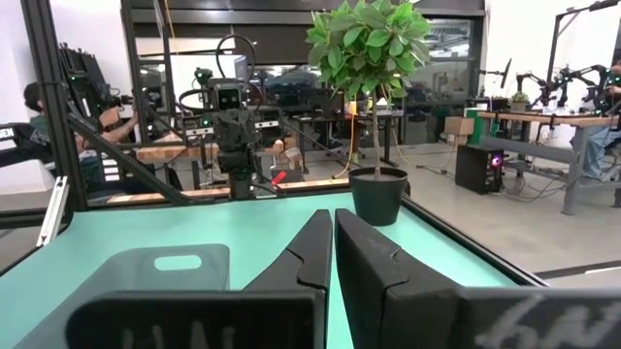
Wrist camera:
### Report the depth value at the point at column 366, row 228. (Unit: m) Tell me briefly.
Maybe 0.1 m.

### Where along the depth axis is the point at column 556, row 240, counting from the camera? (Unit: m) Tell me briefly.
Estimated at 2.2 m.

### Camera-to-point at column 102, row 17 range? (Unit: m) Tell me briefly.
About 3.3 m from the camera.

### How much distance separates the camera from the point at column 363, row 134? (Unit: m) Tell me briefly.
It's 4.5 m away.

